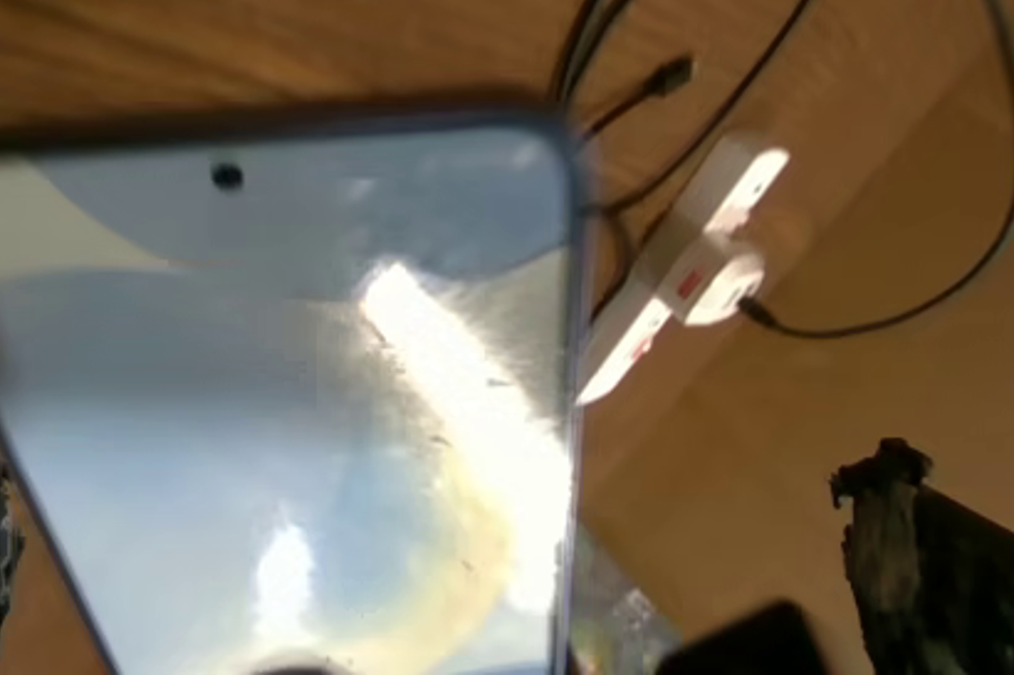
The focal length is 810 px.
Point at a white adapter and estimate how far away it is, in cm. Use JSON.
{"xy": [693, 275], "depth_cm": 46.3}
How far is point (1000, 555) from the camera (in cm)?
7.2
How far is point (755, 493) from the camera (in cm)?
82.5
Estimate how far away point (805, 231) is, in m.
0.743
